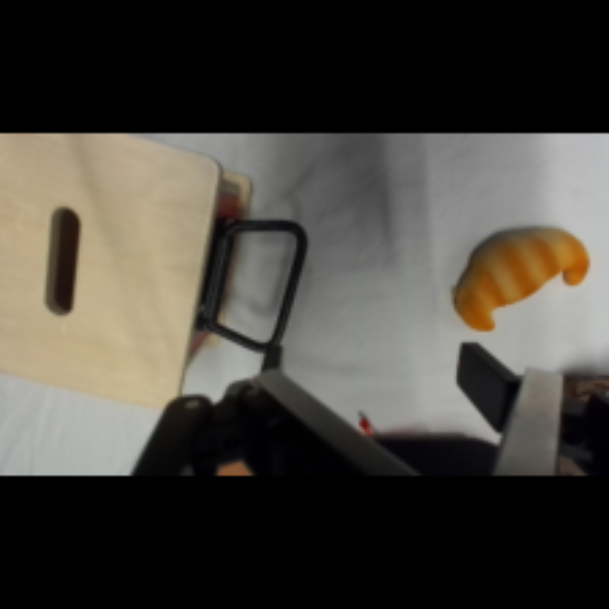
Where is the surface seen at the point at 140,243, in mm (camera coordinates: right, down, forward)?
(-92, -36, 182)

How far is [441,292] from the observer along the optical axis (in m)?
0.294

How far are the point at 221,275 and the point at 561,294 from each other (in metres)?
0.291

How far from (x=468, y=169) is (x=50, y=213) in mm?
292

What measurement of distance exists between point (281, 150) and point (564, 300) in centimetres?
27.8

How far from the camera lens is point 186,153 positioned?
17.1cm

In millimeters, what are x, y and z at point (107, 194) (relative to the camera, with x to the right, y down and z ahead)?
(-106, -61, 175)

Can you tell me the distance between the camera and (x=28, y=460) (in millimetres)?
351

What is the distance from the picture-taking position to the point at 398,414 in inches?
12.73

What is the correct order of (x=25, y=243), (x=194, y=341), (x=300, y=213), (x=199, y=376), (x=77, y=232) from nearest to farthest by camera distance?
1. (x=25, y=243)
2. (x=77, y=232)
3. (x=194, y=341)
4. (x=300, y=213)
5. (x=199, y=376)

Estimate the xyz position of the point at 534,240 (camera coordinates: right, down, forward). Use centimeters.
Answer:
(18.4, -5.5, 26.5)

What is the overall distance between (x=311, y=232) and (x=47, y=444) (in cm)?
35.1

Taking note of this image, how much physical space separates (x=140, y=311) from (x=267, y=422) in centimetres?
13.3

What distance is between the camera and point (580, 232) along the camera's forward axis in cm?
27.7

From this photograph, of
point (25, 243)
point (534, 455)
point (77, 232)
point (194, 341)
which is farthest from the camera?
point (194, 341)

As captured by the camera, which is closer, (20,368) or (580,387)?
(20,368)

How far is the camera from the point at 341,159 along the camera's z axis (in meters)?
0.269

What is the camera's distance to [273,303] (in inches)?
11.87

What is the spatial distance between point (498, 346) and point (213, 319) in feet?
0.838

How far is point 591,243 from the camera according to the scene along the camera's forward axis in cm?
27.8

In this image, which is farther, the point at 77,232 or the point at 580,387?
the point at 580,387

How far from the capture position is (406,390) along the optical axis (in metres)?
0.317

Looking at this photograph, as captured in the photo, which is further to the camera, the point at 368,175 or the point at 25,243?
the point at 368,175
